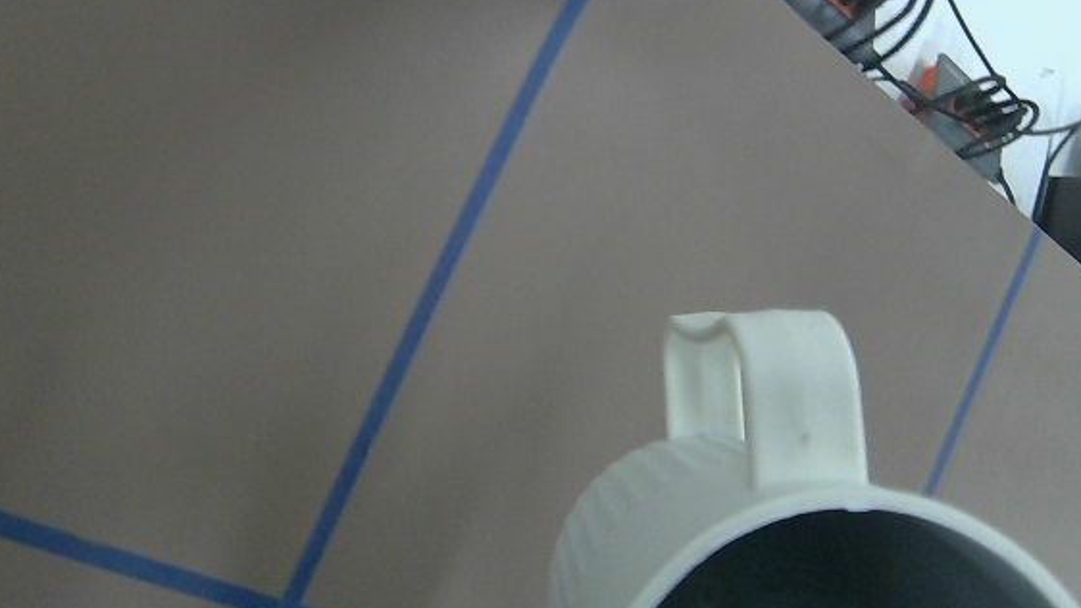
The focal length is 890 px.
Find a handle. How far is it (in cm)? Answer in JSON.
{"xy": [764, 380], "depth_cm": 13.0}
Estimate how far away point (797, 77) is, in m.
0.529
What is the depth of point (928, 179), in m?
0.588
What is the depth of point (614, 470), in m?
0.167
